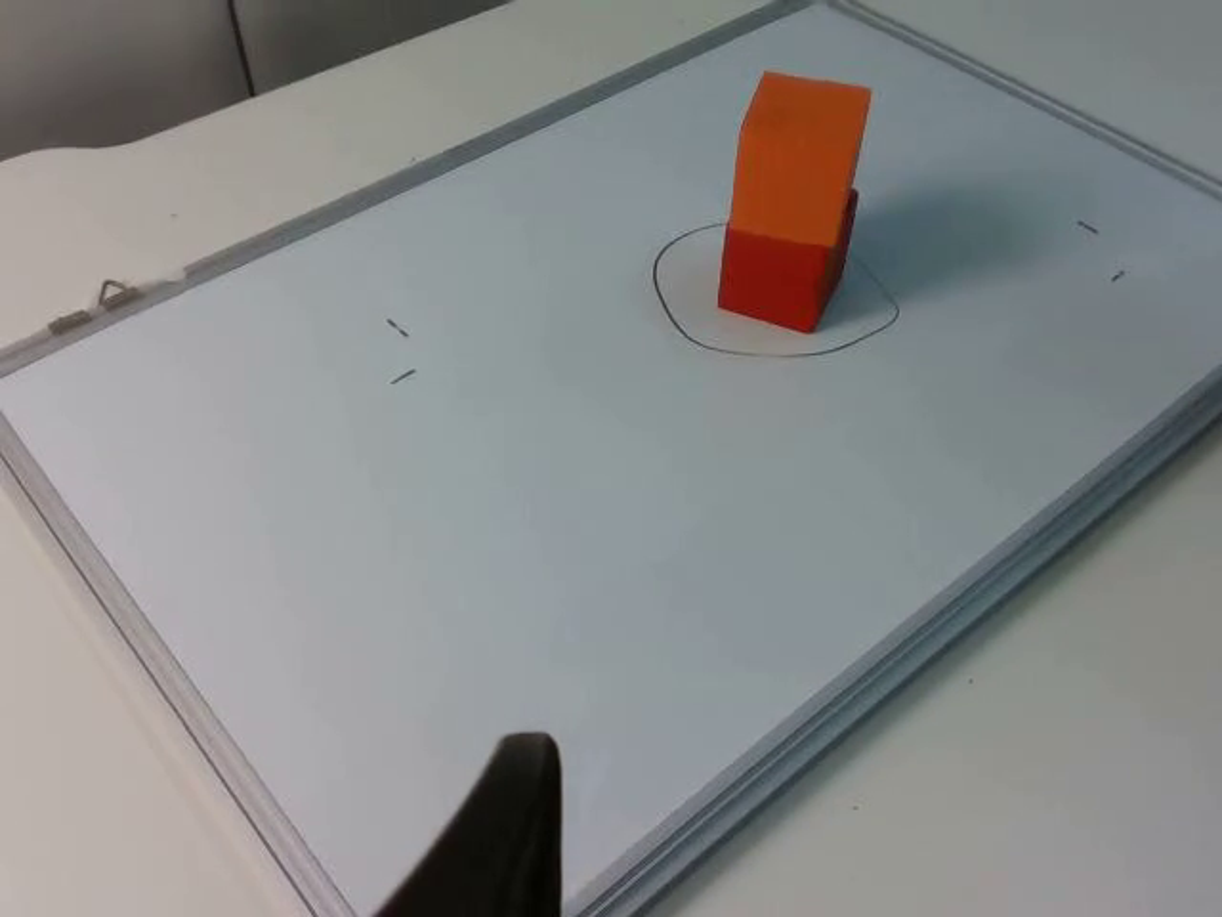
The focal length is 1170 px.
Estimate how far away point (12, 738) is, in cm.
43.1
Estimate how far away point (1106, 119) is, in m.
0.70
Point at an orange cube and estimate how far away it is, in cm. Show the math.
Position in the image: (804, 125)
Edge pixels: (775, 323), (811, 81)
Apparent size = √((811 - 775)² + (323 - 81)²) = 245 px
Real size ≈ 11.0 cm
Distance = focal length × real size / apparent size = 1170 × 11.0 / 245 = 52.5 cm
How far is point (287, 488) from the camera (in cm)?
50.5
